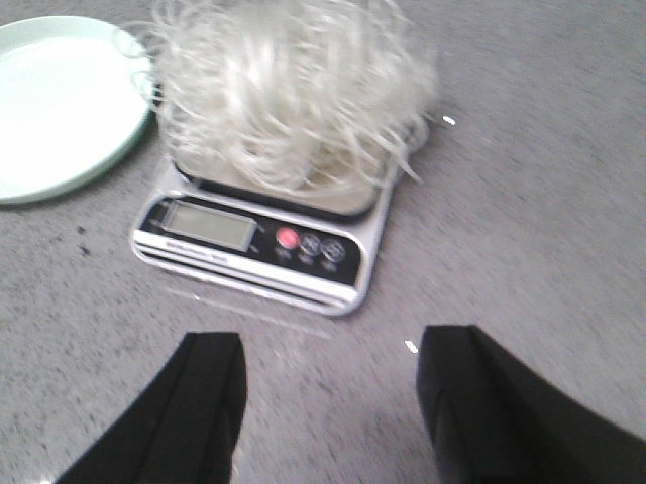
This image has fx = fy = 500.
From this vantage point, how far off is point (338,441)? 269 mm.
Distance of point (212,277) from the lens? 300 mm.
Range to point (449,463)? 87 mm.
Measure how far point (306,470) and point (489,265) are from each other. 168 mm.
